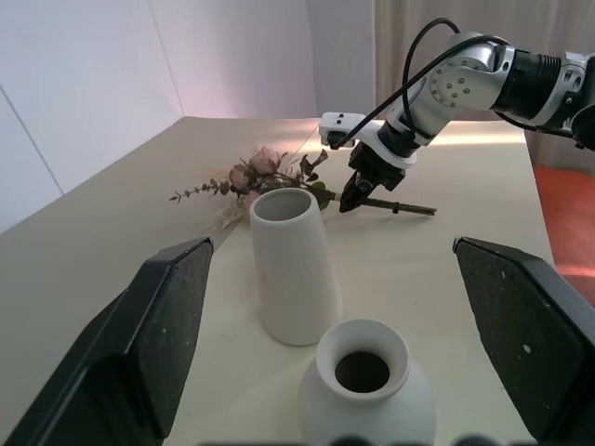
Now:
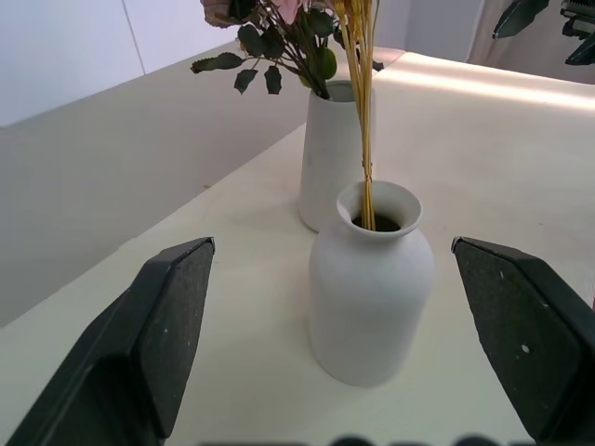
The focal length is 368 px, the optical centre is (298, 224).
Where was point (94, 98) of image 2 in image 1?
[12, 235]
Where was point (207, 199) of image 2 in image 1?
hidden
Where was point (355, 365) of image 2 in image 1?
out of view
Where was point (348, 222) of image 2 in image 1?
[336, 385]
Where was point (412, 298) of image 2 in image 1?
[420, 438]
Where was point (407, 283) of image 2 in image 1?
[413, 427]
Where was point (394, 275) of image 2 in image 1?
[398, 425]
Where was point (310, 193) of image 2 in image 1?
[274, 310]
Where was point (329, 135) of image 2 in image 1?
[281, 254]
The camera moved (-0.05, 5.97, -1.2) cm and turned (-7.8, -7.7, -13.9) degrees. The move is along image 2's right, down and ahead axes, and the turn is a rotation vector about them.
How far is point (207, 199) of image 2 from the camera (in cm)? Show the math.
In image 1: hidden, so can't triangulate
Estimated depth ≈ 42.4 cm
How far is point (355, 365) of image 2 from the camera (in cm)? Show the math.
In image 1: out of view, so can't triangulate
Estimated depth ≈ 24.2 cm
